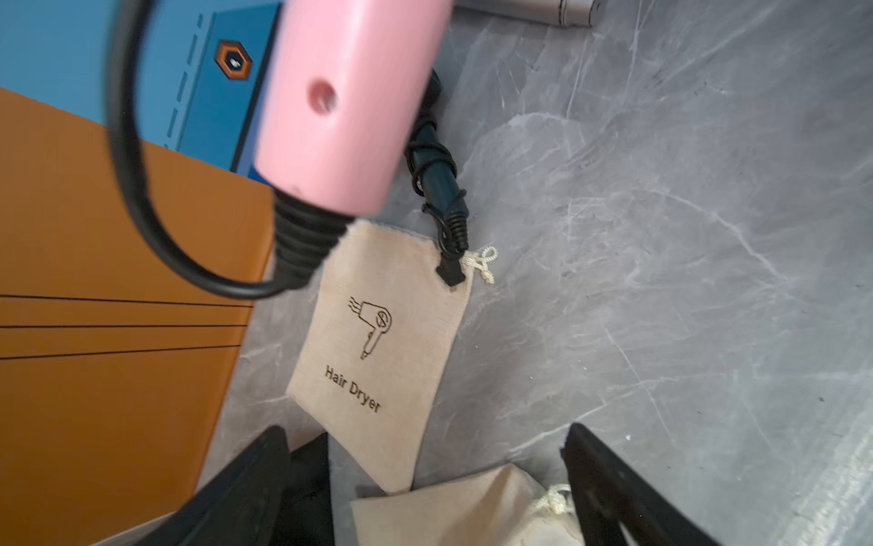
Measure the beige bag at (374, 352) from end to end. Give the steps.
Actual size: about 23.9 cm
Endpoints: (345, 448), (411, 235)
Size in the image = sqrt((411 - 345)^2 + (448 - 235)^2) = 223 px
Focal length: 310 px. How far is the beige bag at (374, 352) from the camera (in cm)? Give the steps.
Depth = focal length * actual size / size in the image = 310 * 23.9 / 223 = 33.2 cm
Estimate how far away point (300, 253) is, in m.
0.079
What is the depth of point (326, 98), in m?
0.063
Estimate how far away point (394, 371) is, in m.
0.324
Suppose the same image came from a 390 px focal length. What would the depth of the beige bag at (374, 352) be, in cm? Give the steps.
Depth = focal length * actual size / size in the image = 390 * 23.9 / 223 = 41.8 cm
